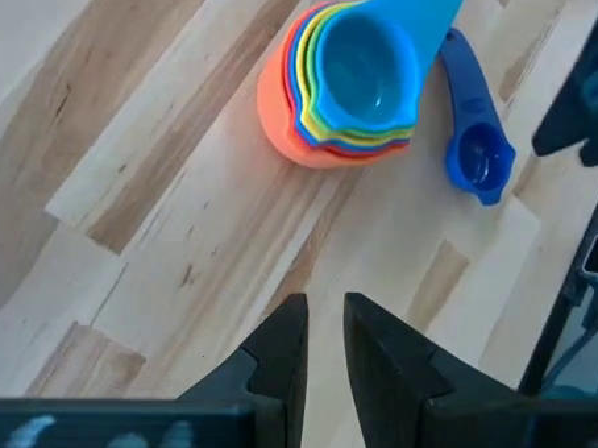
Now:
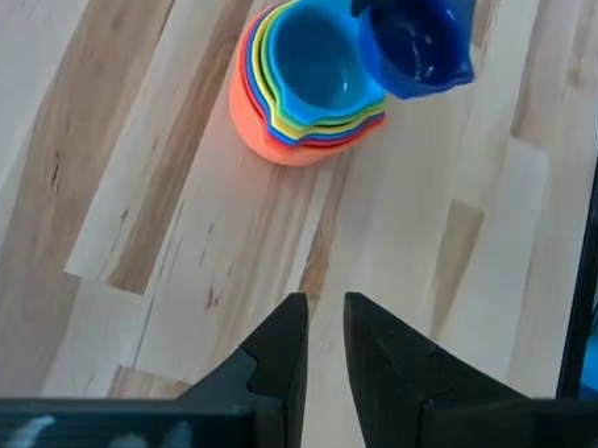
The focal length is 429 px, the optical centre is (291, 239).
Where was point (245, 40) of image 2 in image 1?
[295, 27]
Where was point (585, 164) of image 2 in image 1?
[571, 239]
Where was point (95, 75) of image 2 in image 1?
[129, 18]
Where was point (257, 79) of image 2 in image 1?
[297, 70]
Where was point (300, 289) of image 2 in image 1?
[281, 289]
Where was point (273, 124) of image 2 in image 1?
[301, 119]
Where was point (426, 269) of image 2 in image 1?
[402, 301]
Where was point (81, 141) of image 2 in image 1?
[96, 80]
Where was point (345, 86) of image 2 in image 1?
[378, 102]
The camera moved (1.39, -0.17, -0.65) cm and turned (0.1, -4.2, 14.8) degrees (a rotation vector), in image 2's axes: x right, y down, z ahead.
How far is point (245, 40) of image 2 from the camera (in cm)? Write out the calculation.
Same point in image 1: (295, 27)
Lens distortion: small
Corrected for the turn = (295, 27) rotated by (-0.1, 4.2, -14.8) degrees = (272, 30)
Disparity in x = 272 - 245 = 27 px
Pixels from centre = 272 - 291 = -19 px
Depth = (focal length * move right - pixels from centre * move ahead) / disparity = (429 * 1.39 - (-19) * (-0.65)) / 27 = (596.31 - 12.35) / 27 = 583.96 / 27 = 21.6 cm
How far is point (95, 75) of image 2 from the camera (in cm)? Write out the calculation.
Same point in image 1: (129, 18)
Lens distortion: small
Corrected for the turn = (129, 18) rotated by (-0.1, 4.2, -14.8) degrees = (115, 69)
Disparity in x = 115 - 95 = 20 px
Pixels from centre = 115 - 291 = -176 px
Depth = (focal length * move right - pixels from centre * move ahead) / disparity = (429 * 1.39 - (-176) * (-0.65)) / 20 = (596.31 - 114.4) / 20 = 481.91 / 20 = 24.1 cm
